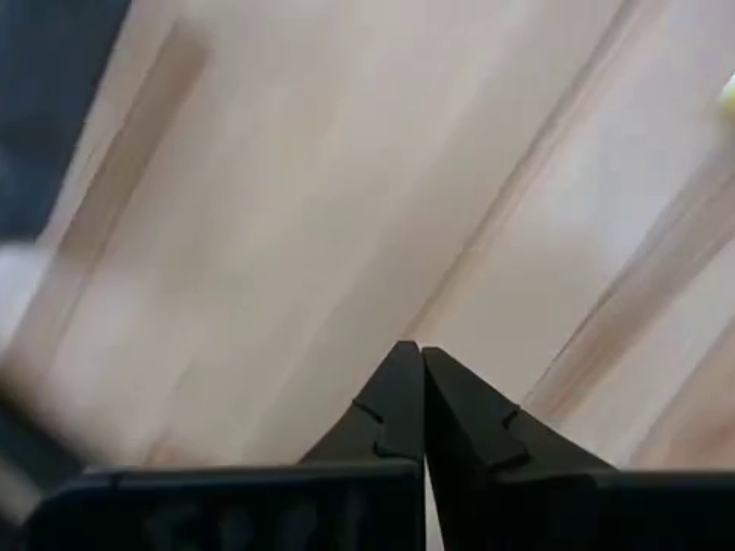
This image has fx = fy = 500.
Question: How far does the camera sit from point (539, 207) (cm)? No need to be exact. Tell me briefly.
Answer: Seen from the camera, point (539, 207) lies at a depth of 20 cm.

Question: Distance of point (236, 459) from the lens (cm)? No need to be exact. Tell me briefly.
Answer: From the viewpoint of this photo, point (236, 459) is 23 cm away.

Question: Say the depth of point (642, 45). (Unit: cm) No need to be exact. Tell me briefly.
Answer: In this image, the depth of point (642, 45) is roughly 18 cm.

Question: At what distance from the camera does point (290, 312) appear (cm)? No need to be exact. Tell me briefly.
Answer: Looking through the camera, point (290, 312) is about 22 cm away.

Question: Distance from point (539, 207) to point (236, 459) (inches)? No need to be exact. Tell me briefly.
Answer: Point (539, 207) lies at a distance from point (236, 459) of about 7 in.

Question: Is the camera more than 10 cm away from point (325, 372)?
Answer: yep

